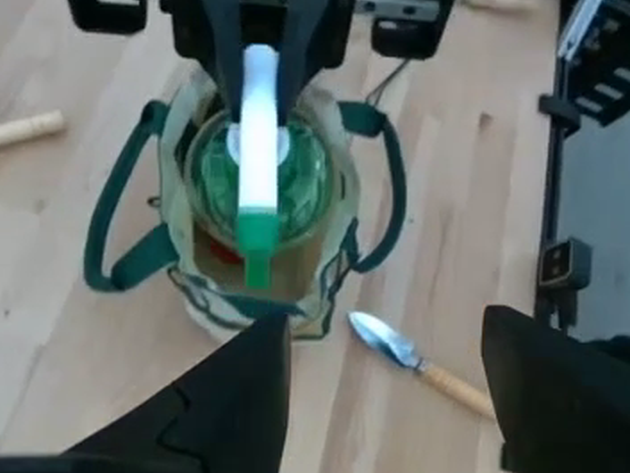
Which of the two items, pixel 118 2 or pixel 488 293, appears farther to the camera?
pixel 488 293

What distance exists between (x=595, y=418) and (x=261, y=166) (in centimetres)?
15.8

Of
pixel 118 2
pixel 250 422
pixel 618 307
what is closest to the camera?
pixel 250 422

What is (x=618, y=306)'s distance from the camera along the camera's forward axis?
1770 millimetres

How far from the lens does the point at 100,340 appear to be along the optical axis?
0.46 m

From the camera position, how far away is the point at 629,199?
1950 mm

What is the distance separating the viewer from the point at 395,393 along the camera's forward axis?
0.51 meters

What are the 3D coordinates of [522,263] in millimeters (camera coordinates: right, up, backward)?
(218, -28, -602)

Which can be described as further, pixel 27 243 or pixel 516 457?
pixel 27 243

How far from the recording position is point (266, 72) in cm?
23.1

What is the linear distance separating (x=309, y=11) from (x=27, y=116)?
36.5 centimetres

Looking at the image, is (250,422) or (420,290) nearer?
(250,422)

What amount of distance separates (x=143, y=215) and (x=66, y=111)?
12.0cm

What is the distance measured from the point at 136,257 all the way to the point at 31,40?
0.31 metres

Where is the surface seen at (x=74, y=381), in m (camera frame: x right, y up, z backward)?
(-0.182, -0.110, -0.443)

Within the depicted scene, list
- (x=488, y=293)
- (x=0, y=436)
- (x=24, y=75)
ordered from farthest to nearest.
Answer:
(x=488, y=293) → (x=24, y=75) → (x=0, y=436)

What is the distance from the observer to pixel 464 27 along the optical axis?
704mm

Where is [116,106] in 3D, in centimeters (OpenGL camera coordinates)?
(-18.3, 12.0, -53.5)

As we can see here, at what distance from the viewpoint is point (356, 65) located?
634 mm

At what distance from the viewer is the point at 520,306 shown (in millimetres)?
583

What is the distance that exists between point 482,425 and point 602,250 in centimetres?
152.4

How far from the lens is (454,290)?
22.31 inches

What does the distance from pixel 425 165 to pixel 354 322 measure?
0.20m
